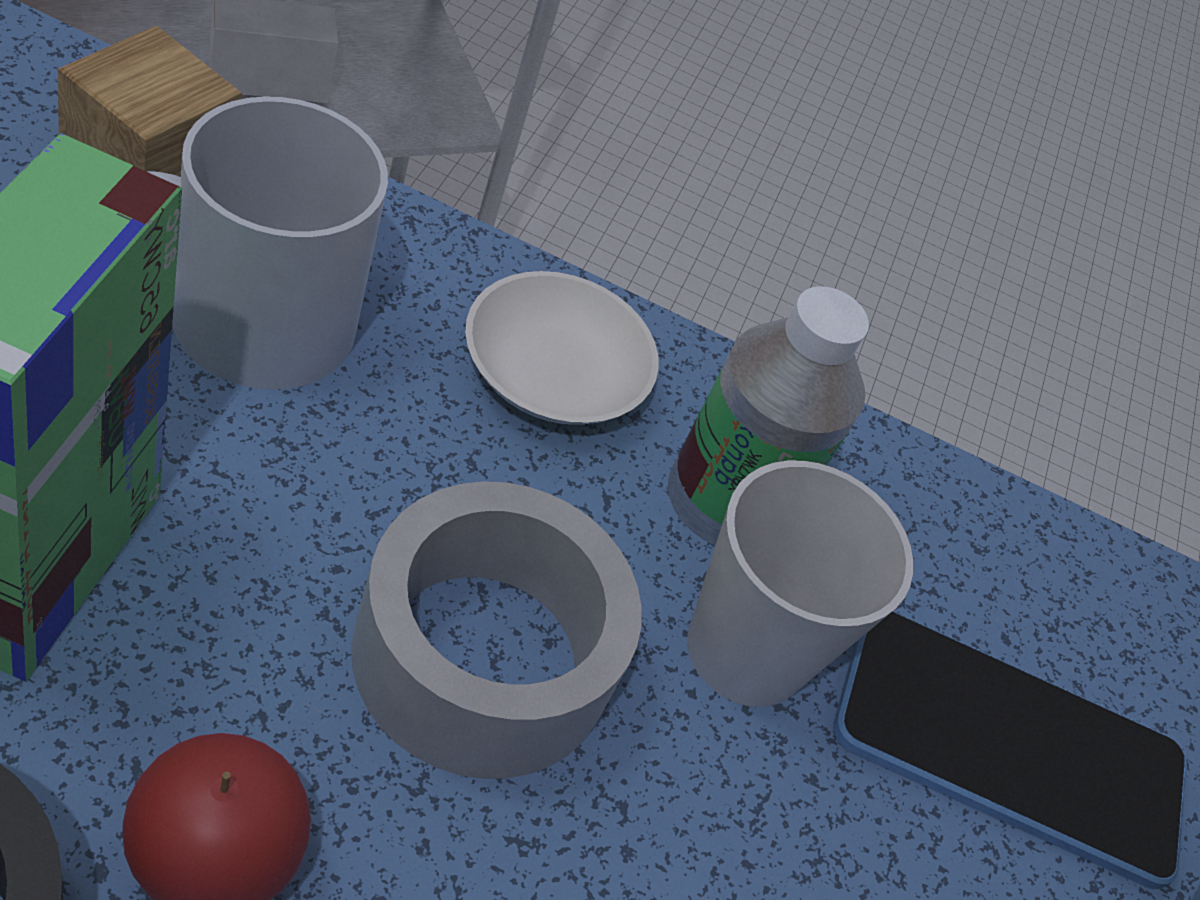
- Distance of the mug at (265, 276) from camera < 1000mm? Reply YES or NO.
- YES.
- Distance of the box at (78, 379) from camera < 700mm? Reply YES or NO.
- YES.
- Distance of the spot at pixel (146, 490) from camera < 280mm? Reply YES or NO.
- NO.
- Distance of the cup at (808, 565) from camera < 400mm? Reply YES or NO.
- NO.
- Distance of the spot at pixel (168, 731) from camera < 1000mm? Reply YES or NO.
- YES.
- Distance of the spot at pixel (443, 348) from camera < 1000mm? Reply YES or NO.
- YES.
